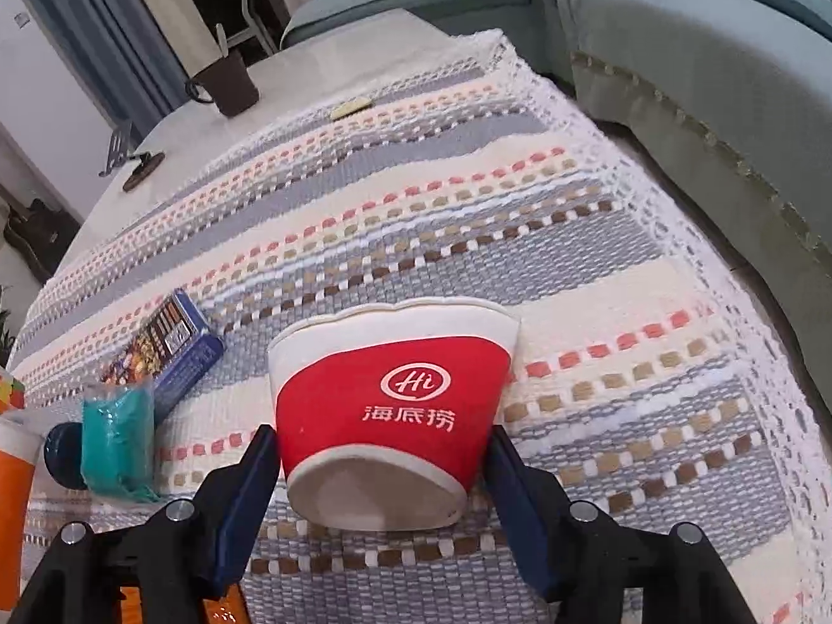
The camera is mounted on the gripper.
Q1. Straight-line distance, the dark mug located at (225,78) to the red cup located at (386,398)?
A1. Close to 22.4 inches.

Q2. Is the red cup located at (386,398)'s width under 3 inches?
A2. yes

